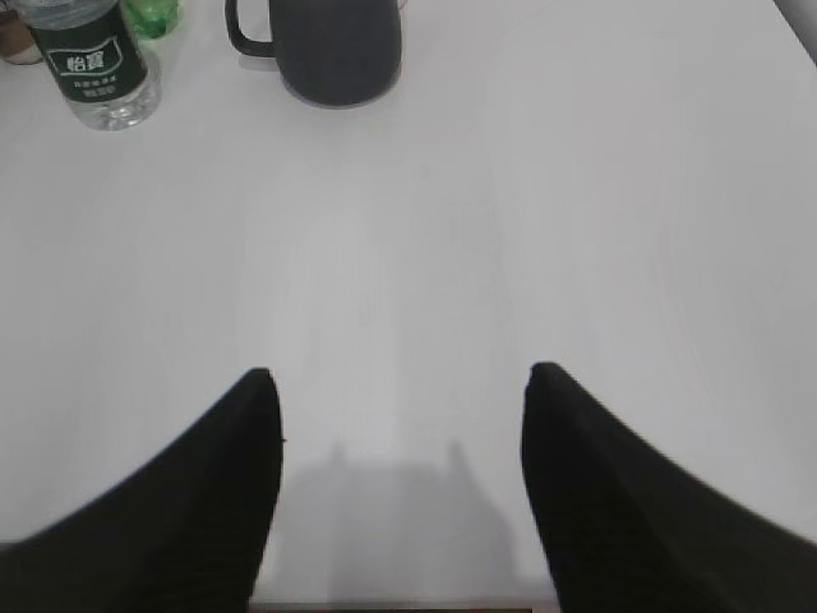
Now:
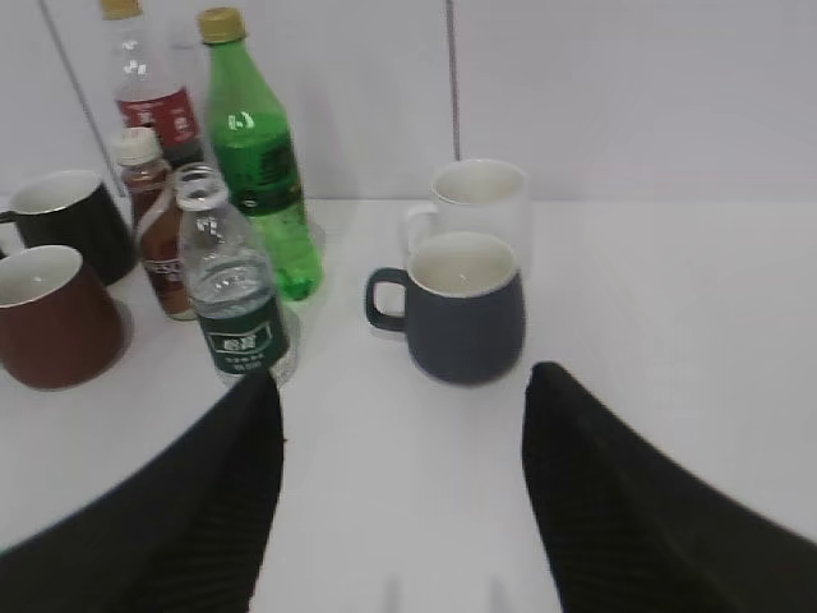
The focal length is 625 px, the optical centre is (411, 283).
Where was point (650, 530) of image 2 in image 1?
on the gripper
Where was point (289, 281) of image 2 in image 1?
[141, 18]
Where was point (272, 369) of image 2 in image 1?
[130, 100]
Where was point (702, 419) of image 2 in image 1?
[569, 122]
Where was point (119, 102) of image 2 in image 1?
out of view
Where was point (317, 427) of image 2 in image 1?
[188, 153]
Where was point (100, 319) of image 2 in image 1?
out of view
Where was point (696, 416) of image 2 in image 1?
[564, 120]
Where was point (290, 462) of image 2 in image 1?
[162, 186]
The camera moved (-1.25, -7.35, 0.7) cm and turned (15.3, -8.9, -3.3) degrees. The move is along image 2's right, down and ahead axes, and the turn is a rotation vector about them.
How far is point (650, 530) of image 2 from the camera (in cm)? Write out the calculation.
Match in image 1: it moves with the camera, so can't triangulate
Depth by eye ≈ 6.9 cm
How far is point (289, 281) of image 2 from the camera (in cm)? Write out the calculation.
Match in image 1: (141, 18)
Lens distortion: small
Corrected for the turn = (141, 18) rotated by (-15.3, 8.9, 3.3) degrees = (274, 196)
Disparity in y = 196 − 281 = -85 px
Pixels from centre = 196 − 283 = -87 px
Depth = (focal length × move down − pixels from centre × move ahead) ÷ disparity = (625 × (-7.35) − (-87) × 0.7) ÷ (-85) = (-4593.75 − (-60.9)) ÷ (-85) = -4532.85 ÷ (-85) = 53.3 cm
